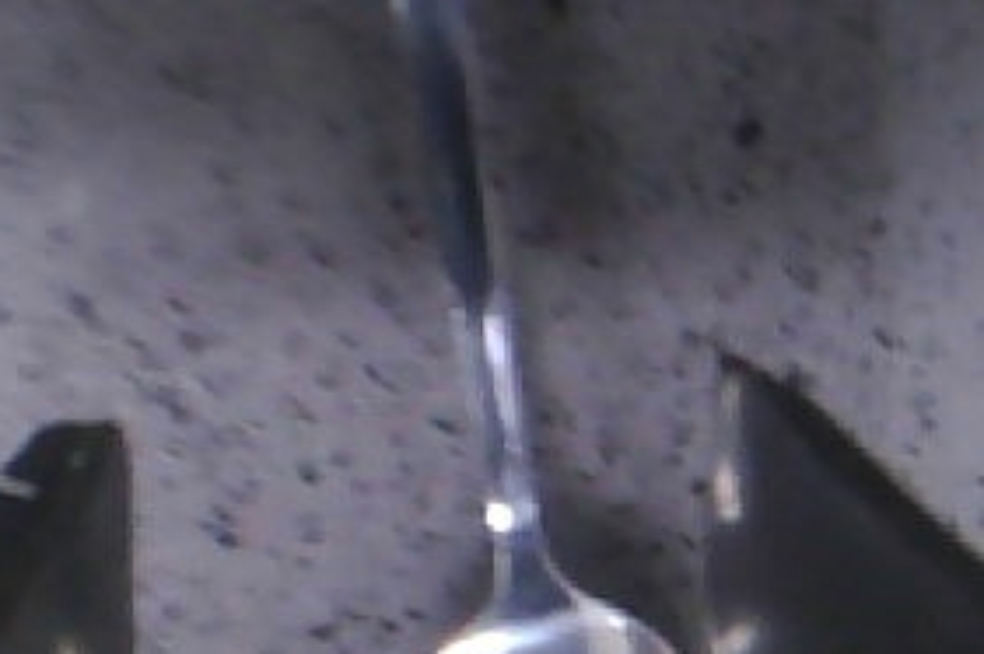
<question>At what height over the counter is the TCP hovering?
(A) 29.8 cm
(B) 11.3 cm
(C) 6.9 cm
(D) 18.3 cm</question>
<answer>C</answer>
